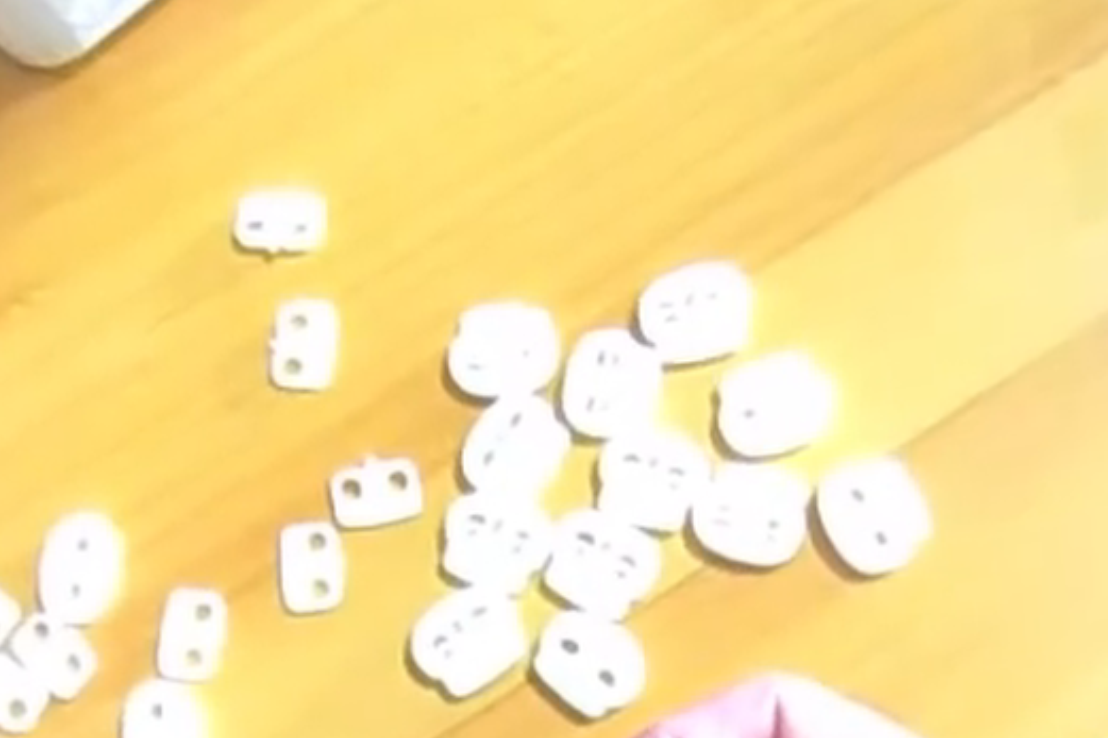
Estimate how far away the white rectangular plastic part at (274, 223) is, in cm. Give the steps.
Edge pixels: (232, 223), (328, 223)
Actual span ≈ 2.1 cm
Span in the image = 328 - 232 = 96 px
Focal length ≈ 1700 px
Depth = focal length * actual span / span in the image = 1700 * 2.1 / 96 = 37.2 cm
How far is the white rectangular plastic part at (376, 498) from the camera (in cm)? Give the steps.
Edge pixels: (328, 494), (424, 494)
Actual span ≈ 2.0 cm
Span in the image = 424 - 328 = 96 px
Depth = focal length * actual span / span in the image = 1700 * 2.0 / 96 = 35.4 cm
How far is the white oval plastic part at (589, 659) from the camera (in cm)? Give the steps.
Edge pixels: (530, 666), (646, 666)
Actual span ≈ 2.4 cm
Span in the image = 646 - 530 = 116 px
Depth = focal length * actual span / span in the image = 1700 * 2.4 / 116 = 35.2 cm
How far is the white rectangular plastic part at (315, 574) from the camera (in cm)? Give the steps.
Edge pixels: (311, 521), (311, 615)
Actual span ≈ 2.0 cm
Span in the image = 615 - 521 = 94 px
Depth = focal length * actual span / span in the image = 1700 * 2.0 / 94 = 36.2 cm
